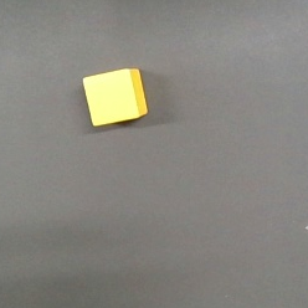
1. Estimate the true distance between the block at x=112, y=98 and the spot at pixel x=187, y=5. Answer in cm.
13.2 centimetres
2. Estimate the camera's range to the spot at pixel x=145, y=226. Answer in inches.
21.8 inches
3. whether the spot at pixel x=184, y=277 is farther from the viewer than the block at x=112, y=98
yep
